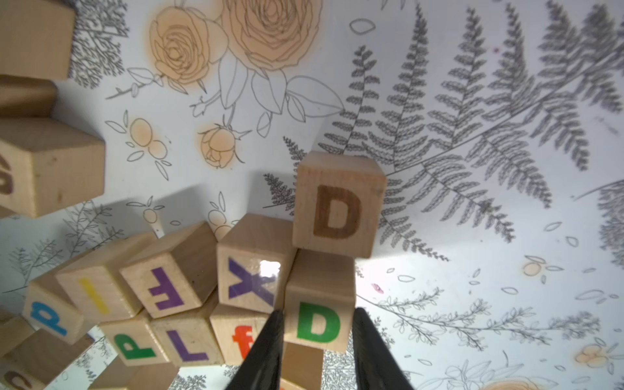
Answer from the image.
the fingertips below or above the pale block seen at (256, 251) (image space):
below
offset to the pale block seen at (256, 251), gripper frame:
left by 24 mm, up by 31 mm, forward by 6 mm
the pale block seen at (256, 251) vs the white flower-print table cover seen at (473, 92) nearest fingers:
the pale block
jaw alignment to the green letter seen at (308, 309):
left by 3 mm, up by 8 mm
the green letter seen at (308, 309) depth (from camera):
91 mm
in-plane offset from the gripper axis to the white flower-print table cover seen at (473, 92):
right by 61 mm, up by 84 mm
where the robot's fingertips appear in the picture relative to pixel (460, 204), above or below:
below
